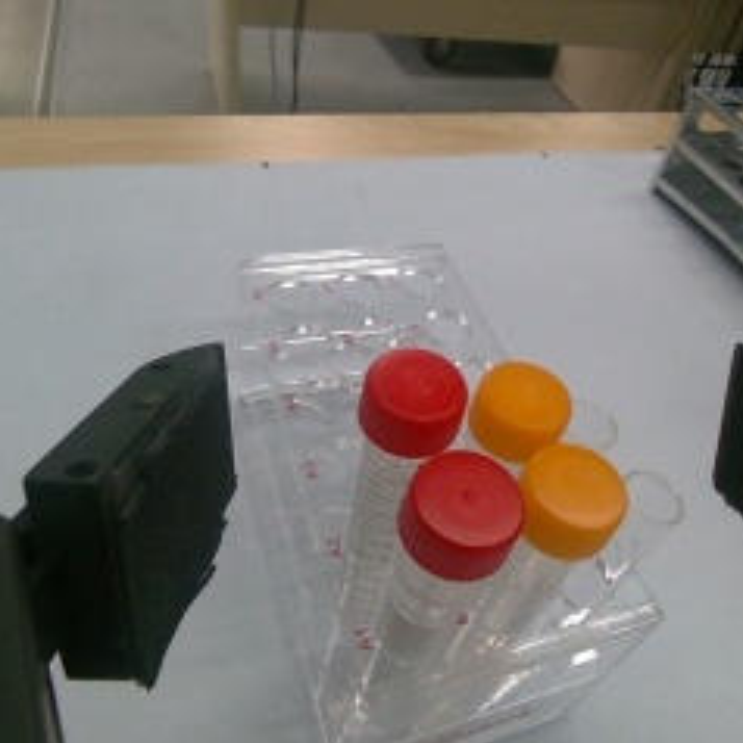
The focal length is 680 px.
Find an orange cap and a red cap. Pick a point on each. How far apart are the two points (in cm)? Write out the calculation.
Orange cap: pixel (572, 485), depth ≈ 12.9 cm
Red cap: pixel (463, 507), depth ≈ 11.5 cm
Offset across the image ≈ 2.2 cm
Depth offset = 12.9 − 11.5 = 1.4 cm
Total distance = √(offset across the image² + depth offset²) = √(2.2² + 1.4²) = 2.6 cm
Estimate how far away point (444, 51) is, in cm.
224.8
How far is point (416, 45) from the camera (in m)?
2.358
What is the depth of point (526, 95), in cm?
219.9
